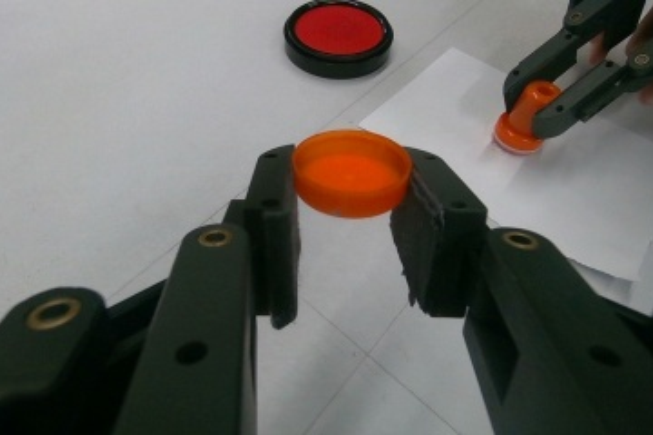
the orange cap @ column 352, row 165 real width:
3 cm.
